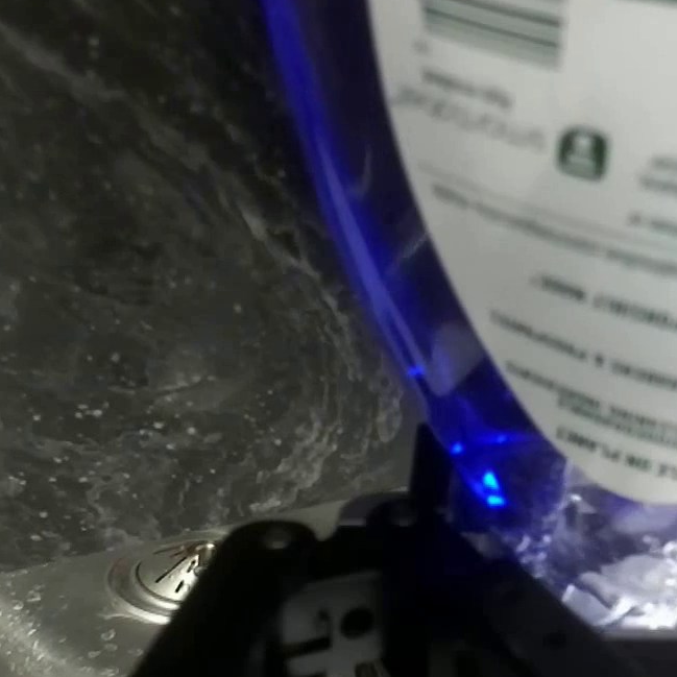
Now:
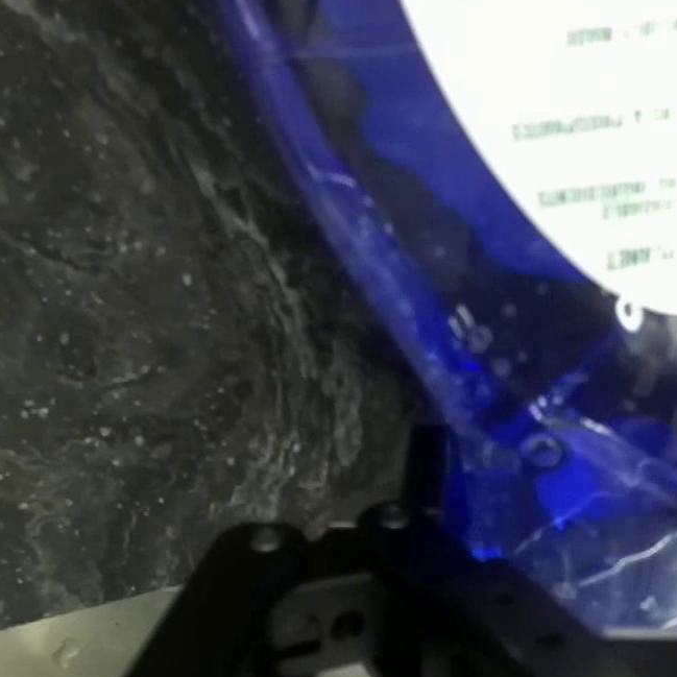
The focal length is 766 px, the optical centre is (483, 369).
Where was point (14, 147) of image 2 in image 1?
[50, 199]
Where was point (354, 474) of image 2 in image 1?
[391, 447]
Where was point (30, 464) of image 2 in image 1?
[87, 450]
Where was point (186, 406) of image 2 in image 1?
[236, 404]
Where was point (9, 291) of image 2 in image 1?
[56, 321]
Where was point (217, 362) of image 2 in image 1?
[267, 371]
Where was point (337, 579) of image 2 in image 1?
on the gripper
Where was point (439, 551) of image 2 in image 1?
on the gripper
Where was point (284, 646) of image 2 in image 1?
on the gripper
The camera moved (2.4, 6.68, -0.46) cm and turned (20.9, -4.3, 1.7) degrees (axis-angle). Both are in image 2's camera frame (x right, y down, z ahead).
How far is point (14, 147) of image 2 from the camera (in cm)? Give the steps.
Same point in image 1: (50, 199)
Lens distortion: small
Corrected for the turn = (50, 199) rotated by (-20.9, 4.3, -1.7) degrees = (127, 495)
Parallax in y = 495 - 147 = 348 px
Pixels from centre = 495 - 369 = 126 px
Depth = (focal length × move down - pixels from centre × move ahead) / parallax = (766 × 6.68 - 126 × (-0.46)) / 348 = (5116.88 - (-57.96)) / 348 = 5174.84 / 348 = 14.9 cm
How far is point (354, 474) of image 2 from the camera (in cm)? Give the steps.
Same point in image 1: (391, 447)
Lens distortion: small
Corrected for the turn = (391, 447) rotated by (-20.9, 4.3, -1.7) degrees = (450, 755)
Parallax in y = 755 - 474 = 281 px
Pixels from centre = 755 - 369 = 386 px
Depth = (focal length × move down - pixels from centre × move ahead) / parallax = (766 × 6.68 - 386 × (-0.46)) / 281 = (5116.88 - (-177.56)) / 281 = 5294.44 / 281 = 18.8 cm
